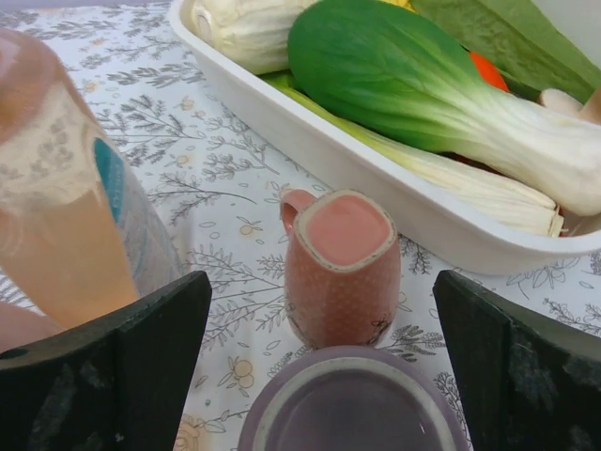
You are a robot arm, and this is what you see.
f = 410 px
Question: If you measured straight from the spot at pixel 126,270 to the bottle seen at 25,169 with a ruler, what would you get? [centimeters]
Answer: 6.2 cm

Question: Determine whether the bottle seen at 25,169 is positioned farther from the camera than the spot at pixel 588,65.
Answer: no

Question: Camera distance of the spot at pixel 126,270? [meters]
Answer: 0.178 m

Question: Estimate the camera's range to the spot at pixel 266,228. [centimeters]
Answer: 29.4 cm

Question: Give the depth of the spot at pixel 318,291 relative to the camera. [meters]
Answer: 0.189 m

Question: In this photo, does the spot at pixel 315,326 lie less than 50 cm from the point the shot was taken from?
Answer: yes

